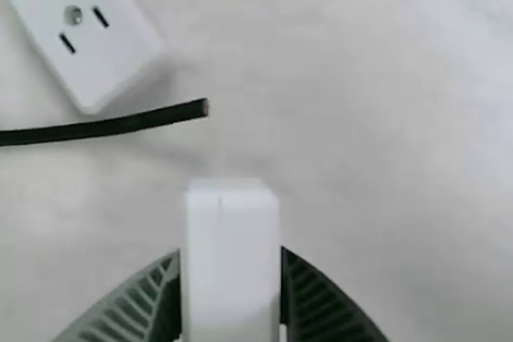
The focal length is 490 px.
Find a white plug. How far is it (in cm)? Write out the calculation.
Location: (228, 232)
Edge pixels: (181, 304), (279, 304)
Apparent size = 279 − 181 = 98 px
Actual size ≈ 2.2 cm
Depth = focal length × actual size / apparent size = 490 × 2.2 / 98 = 11.0 cm
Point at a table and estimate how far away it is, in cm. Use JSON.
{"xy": [444, 81], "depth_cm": 13.8}
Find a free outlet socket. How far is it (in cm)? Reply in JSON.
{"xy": [78, 24], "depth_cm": 13.8}
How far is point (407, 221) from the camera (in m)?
0.149
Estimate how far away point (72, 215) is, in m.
0.155
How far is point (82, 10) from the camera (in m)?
0.137
